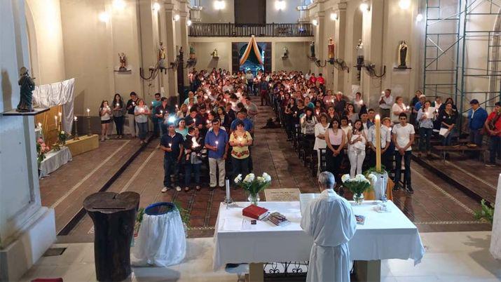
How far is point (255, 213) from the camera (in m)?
6.668
